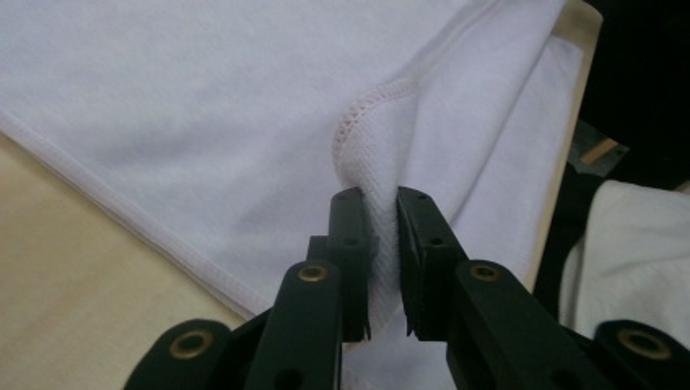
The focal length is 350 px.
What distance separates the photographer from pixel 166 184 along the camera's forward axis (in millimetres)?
148

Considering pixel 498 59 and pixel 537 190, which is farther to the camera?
pixel 498 59

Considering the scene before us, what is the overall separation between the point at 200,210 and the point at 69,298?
0.05 m

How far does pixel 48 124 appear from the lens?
0.15 m

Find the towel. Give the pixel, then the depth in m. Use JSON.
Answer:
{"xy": [202, 104], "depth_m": 0.176}

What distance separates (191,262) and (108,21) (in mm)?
150

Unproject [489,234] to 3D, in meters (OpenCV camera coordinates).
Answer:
(0.073, 0.020, 0.179)

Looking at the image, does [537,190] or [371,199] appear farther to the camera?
[537,190]

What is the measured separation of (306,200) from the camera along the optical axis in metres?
0.16

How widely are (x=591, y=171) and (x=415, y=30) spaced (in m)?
1.50

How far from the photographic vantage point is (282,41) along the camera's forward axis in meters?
0.22

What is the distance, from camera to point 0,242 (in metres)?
0.12

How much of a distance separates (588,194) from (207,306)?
315 mm

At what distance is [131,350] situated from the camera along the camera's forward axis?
11.3 cm

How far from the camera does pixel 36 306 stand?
113 mm

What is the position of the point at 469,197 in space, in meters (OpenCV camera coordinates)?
(0.065, 0.001, 0.186)

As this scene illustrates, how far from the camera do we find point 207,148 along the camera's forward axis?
16.3cm

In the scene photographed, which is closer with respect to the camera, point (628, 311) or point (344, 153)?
point (344, 153)
